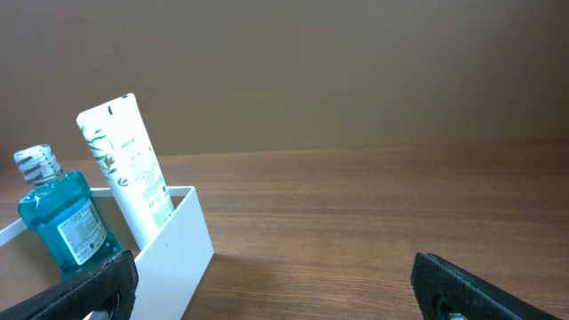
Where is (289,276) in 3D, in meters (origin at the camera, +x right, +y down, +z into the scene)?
(0.009, 0.134, 0.327)

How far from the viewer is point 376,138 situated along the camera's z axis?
58.6cm

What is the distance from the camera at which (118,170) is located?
0.265 meters

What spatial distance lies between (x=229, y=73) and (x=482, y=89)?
1.542 ft

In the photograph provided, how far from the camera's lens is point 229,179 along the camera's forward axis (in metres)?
0.555

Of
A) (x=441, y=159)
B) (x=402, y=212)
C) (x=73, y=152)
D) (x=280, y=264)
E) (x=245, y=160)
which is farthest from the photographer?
(x=73, y=152)

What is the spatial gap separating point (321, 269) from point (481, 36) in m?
0.461

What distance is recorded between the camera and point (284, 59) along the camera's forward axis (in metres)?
0.543

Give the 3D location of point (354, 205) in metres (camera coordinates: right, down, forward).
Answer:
(0.108, 0.070, 0.431)

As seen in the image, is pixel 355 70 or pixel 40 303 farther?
pixel 355 70

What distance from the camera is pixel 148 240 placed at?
30.0cm

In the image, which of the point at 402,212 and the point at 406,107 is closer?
the point at 402,212

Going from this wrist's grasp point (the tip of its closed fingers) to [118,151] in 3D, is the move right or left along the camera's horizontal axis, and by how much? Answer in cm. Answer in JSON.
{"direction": "left", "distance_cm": 15.1}

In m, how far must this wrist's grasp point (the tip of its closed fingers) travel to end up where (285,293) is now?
0.239

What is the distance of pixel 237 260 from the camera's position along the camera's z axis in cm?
36.0

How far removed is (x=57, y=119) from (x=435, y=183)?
85.4 cm

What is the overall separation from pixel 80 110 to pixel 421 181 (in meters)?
0.758

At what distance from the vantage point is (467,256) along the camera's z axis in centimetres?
32.0

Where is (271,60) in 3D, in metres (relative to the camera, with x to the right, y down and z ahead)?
(-0.019, -0.187, 0.550)

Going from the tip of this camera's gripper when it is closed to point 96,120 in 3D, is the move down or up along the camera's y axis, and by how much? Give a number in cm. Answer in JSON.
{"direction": "up", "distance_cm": 6.9}

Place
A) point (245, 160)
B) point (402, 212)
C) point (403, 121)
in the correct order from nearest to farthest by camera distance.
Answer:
point (402, 212)
point (403, 121)
point (245, 160)

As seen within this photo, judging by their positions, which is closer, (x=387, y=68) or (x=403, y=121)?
(x=387, y=68)

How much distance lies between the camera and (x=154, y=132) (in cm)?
67.7

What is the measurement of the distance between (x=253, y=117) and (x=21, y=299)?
0.445m

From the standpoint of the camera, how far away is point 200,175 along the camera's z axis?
587 mm

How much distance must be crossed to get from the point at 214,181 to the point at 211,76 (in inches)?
8.48

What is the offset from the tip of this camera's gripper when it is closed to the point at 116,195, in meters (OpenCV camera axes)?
(-0.157, -0.001, 0.178)
